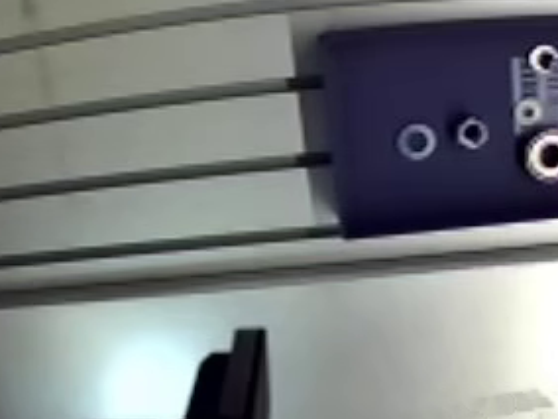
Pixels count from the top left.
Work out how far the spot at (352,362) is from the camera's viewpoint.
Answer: The camera is 52.3 centimeters from the spot at (352,362).
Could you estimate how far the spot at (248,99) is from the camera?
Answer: The camera is 46.6 centimeters from the spot at (248,99).
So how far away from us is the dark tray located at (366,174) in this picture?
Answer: About 47.3 centimeters from the camera.
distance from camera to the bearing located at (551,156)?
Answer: Approximately 46.1 centimeters.
